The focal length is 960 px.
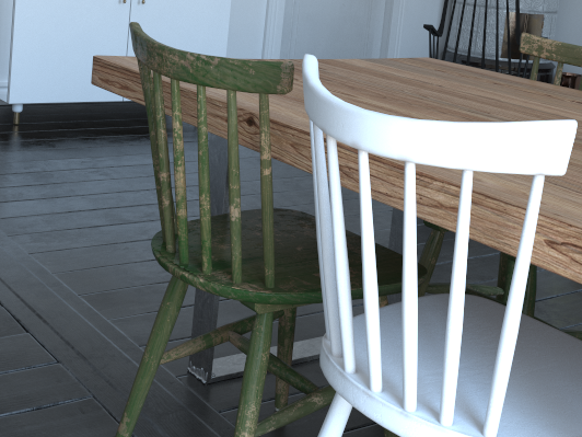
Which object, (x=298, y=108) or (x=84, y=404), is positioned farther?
(x=84, y=404)

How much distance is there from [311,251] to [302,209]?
1.88 m

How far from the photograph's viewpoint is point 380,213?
376cm

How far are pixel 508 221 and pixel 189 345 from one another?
35.1 inches

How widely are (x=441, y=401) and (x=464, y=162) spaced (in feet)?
1.03

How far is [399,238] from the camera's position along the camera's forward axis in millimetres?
2566

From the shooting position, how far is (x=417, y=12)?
662cm

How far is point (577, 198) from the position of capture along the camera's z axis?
1238 millimetres

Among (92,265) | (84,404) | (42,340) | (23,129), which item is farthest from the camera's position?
(23,129)

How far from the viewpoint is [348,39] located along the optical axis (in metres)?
6.38

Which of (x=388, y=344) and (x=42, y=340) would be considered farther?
(x=42, y=340)

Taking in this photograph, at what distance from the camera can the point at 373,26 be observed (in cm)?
648

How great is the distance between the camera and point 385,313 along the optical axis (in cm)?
156

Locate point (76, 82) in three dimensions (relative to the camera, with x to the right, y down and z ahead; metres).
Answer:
(-1.04, -0.65, 4.59)

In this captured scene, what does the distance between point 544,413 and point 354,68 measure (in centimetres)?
117

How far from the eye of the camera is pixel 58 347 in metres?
2.33

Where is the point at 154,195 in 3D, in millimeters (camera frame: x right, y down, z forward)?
(-514, -86, 3652)

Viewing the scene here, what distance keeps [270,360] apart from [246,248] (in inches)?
8.7

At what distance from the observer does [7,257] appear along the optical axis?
2.84m

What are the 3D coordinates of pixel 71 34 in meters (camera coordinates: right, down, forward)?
(-1.05, -0.87, 4.50)

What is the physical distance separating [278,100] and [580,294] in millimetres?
1740

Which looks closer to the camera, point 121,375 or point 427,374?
point 427,374

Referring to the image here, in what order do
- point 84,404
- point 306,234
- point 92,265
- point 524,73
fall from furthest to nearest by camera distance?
point 524,73 > point 92,265 > point 84,404 > point 306,234
